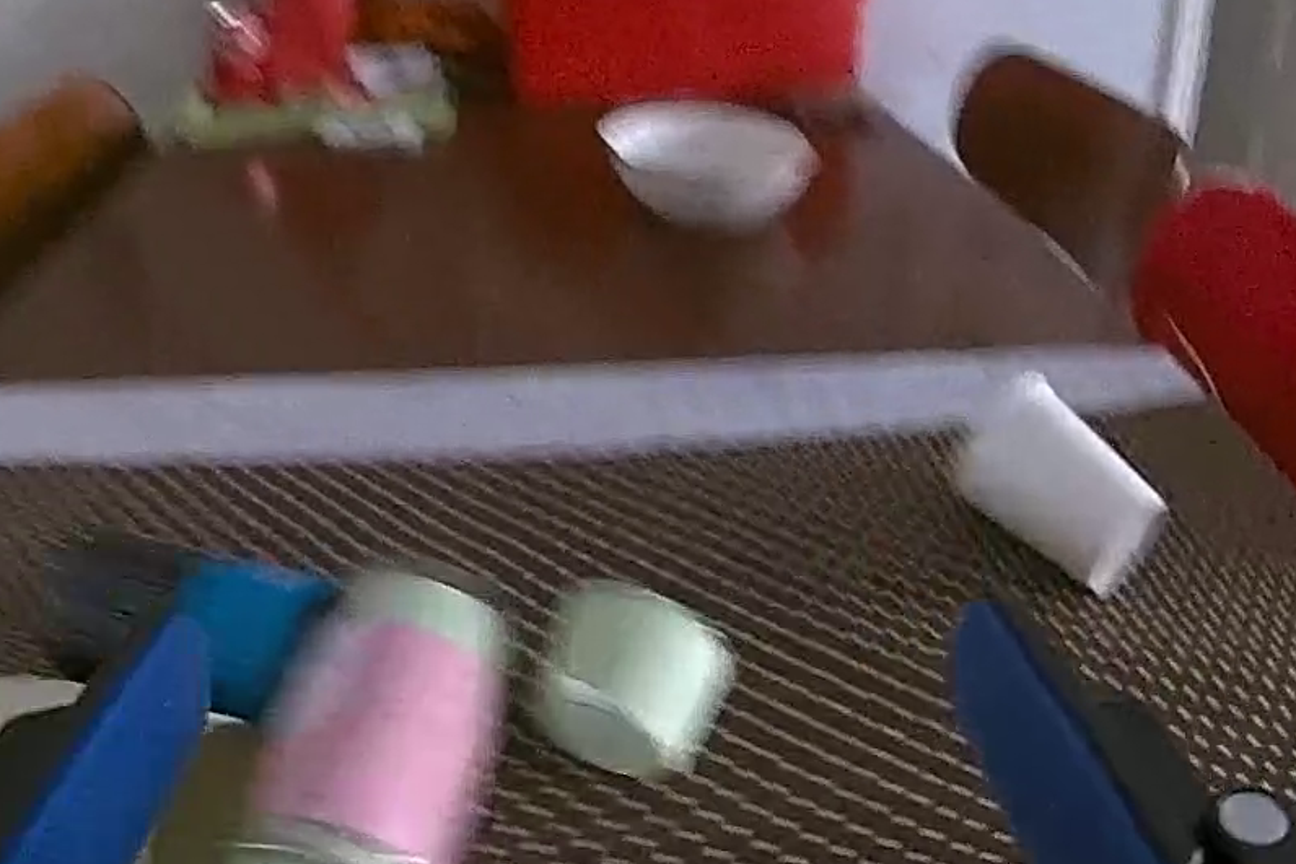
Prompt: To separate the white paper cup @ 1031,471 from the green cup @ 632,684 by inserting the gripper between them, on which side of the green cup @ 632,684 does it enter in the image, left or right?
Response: right

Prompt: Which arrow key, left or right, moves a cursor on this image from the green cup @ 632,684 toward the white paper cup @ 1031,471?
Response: right

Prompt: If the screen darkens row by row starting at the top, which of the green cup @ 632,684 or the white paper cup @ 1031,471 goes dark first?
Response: the white paper cup

